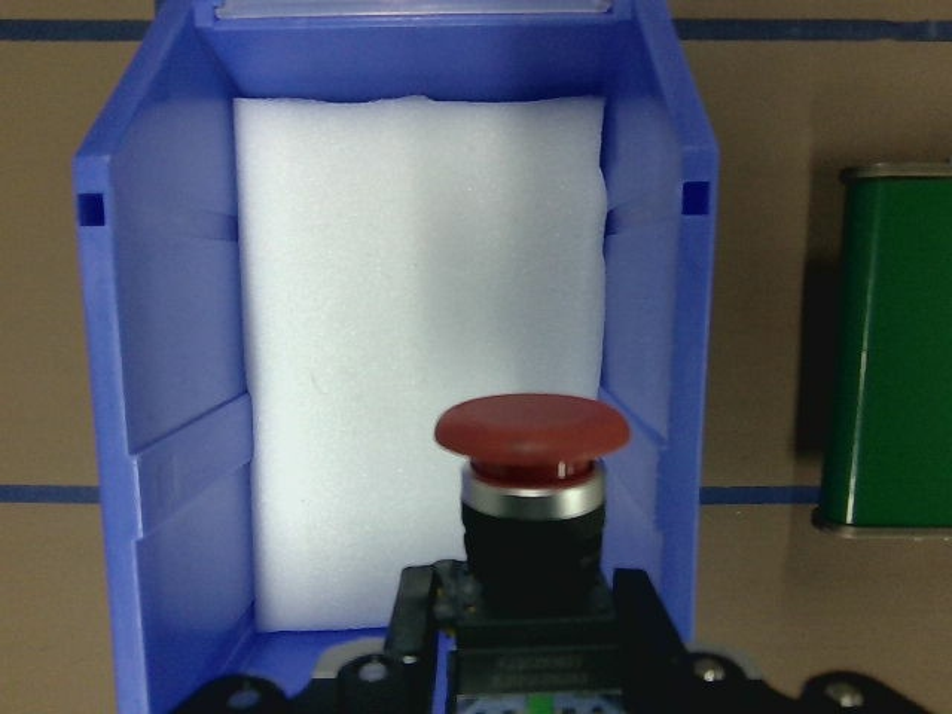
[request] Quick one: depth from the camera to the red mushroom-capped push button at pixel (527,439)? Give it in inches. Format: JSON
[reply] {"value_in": 5.4}
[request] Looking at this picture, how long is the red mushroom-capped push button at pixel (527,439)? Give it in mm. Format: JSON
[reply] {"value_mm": 41}
